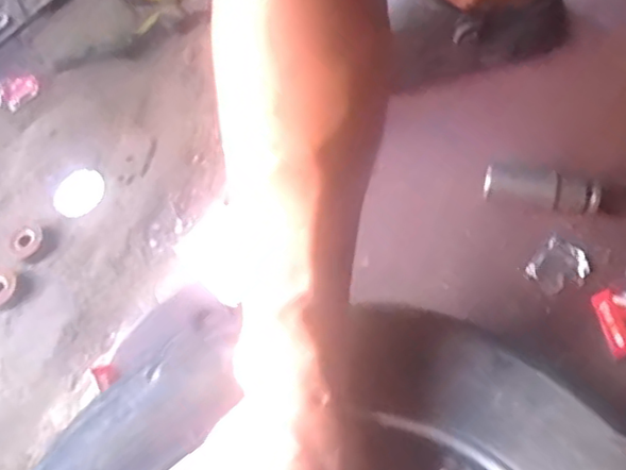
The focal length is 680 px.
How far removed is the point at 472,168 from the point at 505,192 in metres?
0.046

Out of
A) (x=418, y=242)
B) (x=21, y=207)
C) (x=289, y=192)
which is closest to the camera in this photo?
(x=289, y=192)

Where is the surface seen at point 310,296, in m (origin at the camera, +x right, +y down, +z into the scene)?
(-0.001, 0.027, 0.303)

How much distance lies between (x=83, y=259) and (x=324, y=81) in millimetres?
318

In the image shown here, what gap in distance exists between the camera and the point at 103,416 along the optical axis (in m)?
0.363

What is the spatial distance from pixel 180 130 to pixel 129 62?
11.7 cm

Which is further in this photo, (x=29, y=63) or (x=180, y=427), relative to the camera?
(x=29, y=63)

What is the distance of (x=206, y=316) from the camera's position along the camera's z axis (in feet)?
1.561

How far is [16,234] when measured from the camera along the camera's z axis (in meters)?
0.542

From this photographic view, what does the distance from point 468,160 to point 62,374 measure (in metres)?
0.337

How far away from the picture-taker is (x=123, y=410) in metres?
0.364

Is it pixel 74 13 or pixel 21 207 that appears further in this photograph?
pixel 74 13

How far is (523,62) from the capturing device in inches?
21.23

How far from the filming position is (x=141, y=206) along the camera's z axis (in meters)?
0.546

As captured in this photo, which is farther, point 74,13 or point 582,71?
point 74,13

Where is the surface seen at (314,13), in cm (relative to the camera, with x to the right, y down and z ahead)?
(0.0, -8.9, 27.3)

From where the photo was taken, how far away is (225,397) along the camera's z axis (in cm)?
35.8

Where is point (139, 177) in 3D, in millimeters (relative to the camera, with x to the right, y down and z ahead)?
(-141, -47, 558)

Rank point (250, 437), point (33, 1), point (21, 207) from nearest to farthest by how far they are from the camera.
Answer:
point (250, 437) < point (21, 207) < point (33, 1)

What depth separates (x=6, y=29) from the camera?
0.695m

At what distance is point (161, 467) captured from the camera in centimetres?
35.3

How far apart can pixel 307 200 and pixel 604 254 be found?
28.3cm

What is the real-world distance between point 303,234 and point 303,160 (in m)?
0.033
